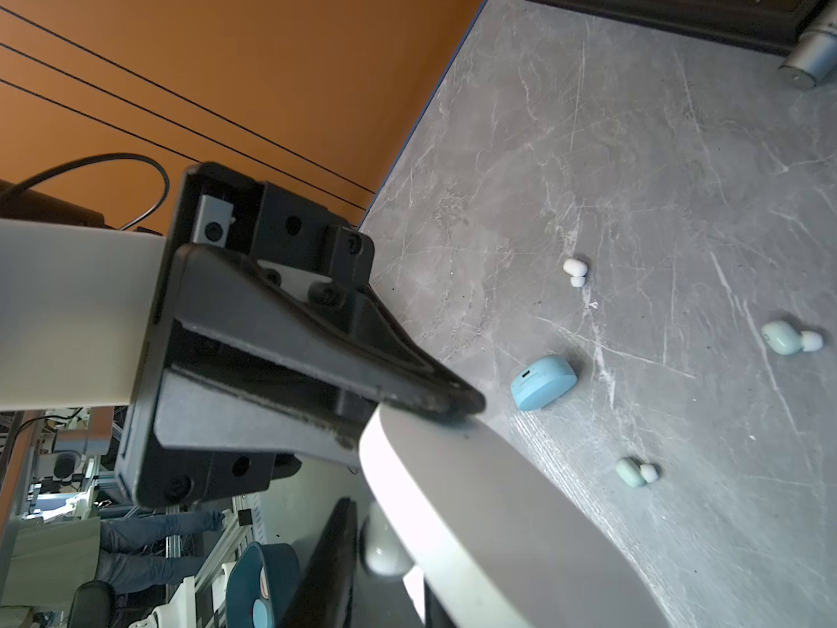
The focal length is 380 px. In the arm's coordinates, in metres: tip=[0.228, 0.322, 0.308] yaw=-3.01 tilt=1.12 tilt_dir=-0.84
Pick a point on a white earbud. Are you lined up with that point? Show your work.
White earbud: at (383, 549)
Going straight down, the gripper lands at: (694, 473)
Offset right in the image ≈ 0.007 m, after correcting for the viewing angle (in raw pixels, the point is left of the landing spot)
Offset up in the image ≈ -0.005 m
Image right, in the arm's axes = (cos(yaw), sin(yaw)) = (cos(-3.01), sin(-3.01)) = (-0.991, -0.131)
Image up, in the arm's axes = (-sin(yaw), cos(yaw)) = (0.131, -0.991)
Move = offset right * image right + offset up * image up = 0.007 * (-0.991, -0.131) + (-0.005) * (0.131, -0.991) = (-0.008, 0.004) m
Goal = tip + move = (0.228, 0.322) + (-0.008, 0.004) = (0.220, 0.326) m
Length of the move = sqrt((-0.008)^2 + 0.004^2) = 0.009 m
Lined up (within 0.02 m)? 0.009 < 0.02, so yes
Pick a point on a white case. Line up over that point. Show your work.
White case: at (493, 533)
Going straight down, the gripper lands at: (694, 473)
Offset right in the image ≈ 0.040 m, after correcting for the viewing angle (in raw pixels, the point is left of the landing spot)
Offset up in the image ≈ 0.002 m
Image right, in the arm's axes = (cos(yaw), sin(yaw)) = (cos(-3.01), sin(-3.01)) = (-0.991, -0.131)
Image up, in the arm's axes = (-sin(yaw), cos(yaw)) = (0.131, -0.991)
Move = offset right * image right + offset up * image up = 0.040 * (-0.991, -0.131) + 0.002 * (0.131, -0.991) = (-0.039, -0.007) m
Goal = tip + move = (0.228, 0.322) + (-0.039, -0.007) = (0.189, 0.315) m
Length of the move = sqrt((-0.039)^2 + (-0.007)^2) = 0.040 m
Lined up before moving (within 0.02 m)? 0.040 >= 0.02, so no
